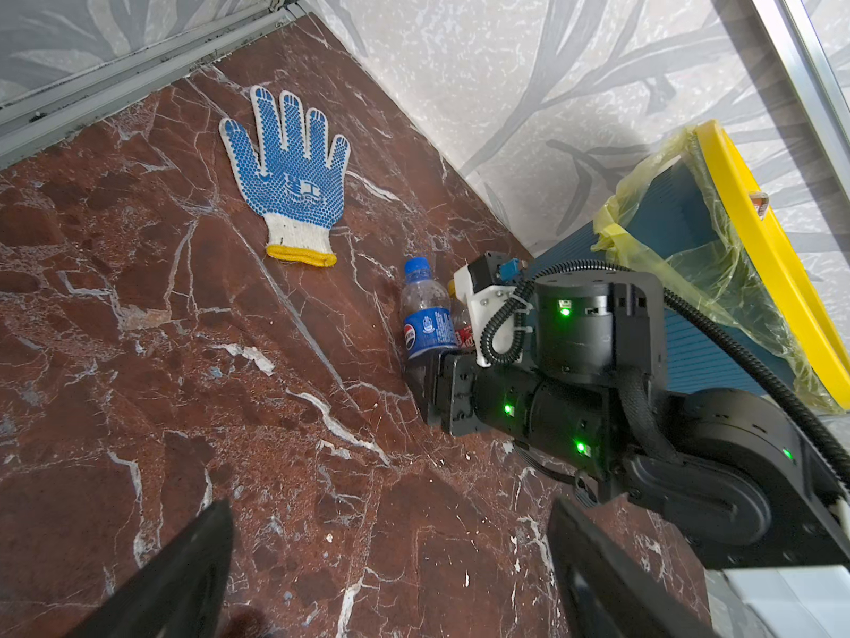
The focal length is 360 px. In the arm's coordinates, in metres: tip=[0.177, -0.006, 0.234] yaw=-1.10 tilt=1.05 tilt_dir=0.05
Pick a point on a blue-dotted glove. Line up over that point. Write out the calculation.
Blue-dotted glove: at (290, 187)
Where the gripper would land: (204, 511)
Offset right in the image ≈ 0.027 m
Offset up in the image ≈ 0.302 m
Image right, in the arm's axes = (cos(yaw), sin(yaw)) = (cos(-1.10), sin(-1.10)) = (0.454, -0.891)
Image up, in the arm's axes = (-sin(yaw), cos(yaw)) = (0.891, 0.454)
Move = offset right · image right + offset up · image up = 0.027 · (0.454, -0.891) + 0.302 · (0.891, 0.454) = (0.281, 0.113) m
Target = tip + move = (0.177, -0.006) + (0.281, 0.113) = (0.458, 0.107) m
Length of the move = √(0.281² + 0.113²) = 0.303 m
Lined up before the move (within 0.02 m)? 0.303 ≥ 0.02, so no
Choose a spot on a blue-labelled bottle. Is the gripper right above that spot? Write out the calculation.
Blue-labelled bottle: at (428, 326)
Where the gripper would land: (204, 511)
Offset right in the image ≈ 0.183 m
Offset up in the image ≈ 0.166 m
Image right, in the arm's axes = (cos(yaw), sin(yaw)) = (cos(-1.10), sin(-1.10)) = (0.454, -0.891)
Image up, in the arm's axes = (-sin(yaw), cos(yaw)) = (0.891, 0.454)
Move = offset right · image right + offset up · image up = 0.183 · (0.454, -0.891) + 0.166 · (0.891, 0.454) = (0.231, -0.088) m
Target = tip + move = (0.177, -0.006) + (0.231, -0.088) = (0.408, -0.094) m
Length of the move = √(0.231² + (-0.088)²) = 0.247 m
Lined up (within 0.02 m)? 0.247 ≥ 0.02, so no
